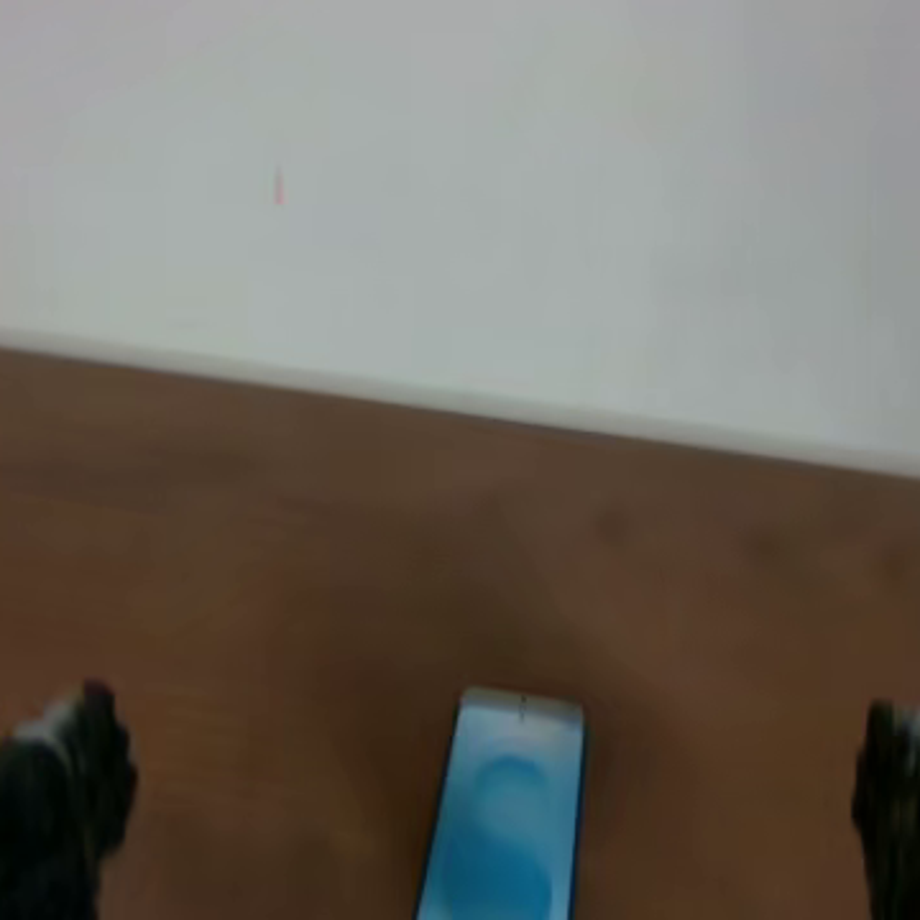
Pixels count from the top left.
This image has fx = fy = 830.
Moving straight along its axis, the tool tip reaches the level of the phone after 253 mm.
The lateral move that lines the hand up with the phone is 6 mm right.
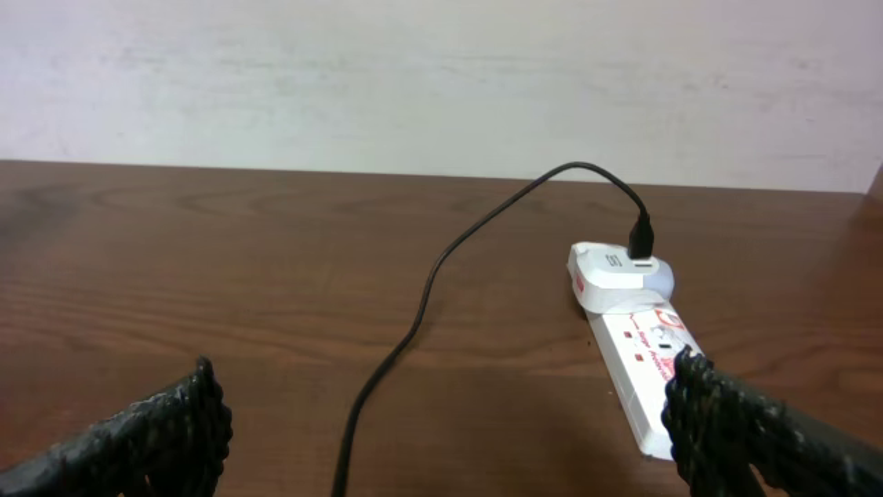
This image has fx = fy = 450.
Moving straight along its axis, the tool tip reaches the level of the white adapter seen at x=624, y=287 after 213 mm.
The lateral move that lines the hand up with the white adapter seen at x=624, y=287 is 135 mm right.
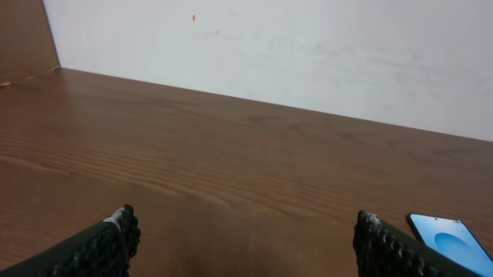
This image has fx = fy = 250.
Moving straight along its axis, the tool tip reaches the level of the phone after 161 mm.
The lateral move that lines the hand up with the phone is 250 mm right.
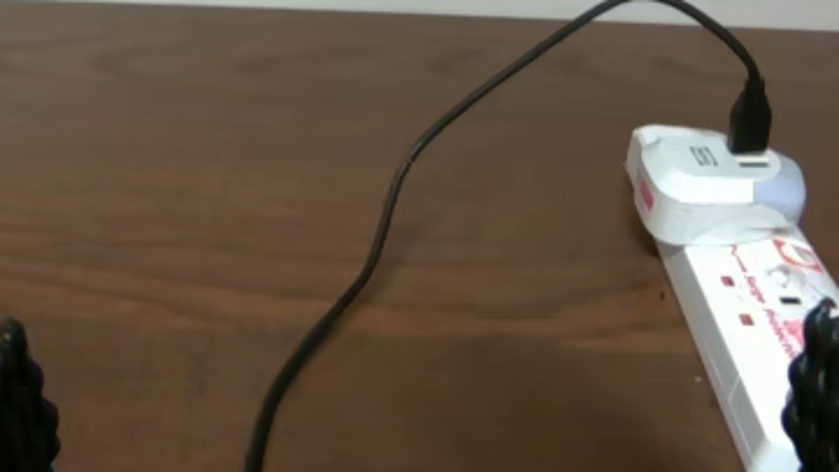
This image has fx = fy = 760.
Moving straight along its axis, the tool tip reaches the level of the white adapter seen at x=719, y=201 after 213 mm.
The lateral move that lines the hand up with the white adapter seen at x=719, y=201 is 135 mm right.
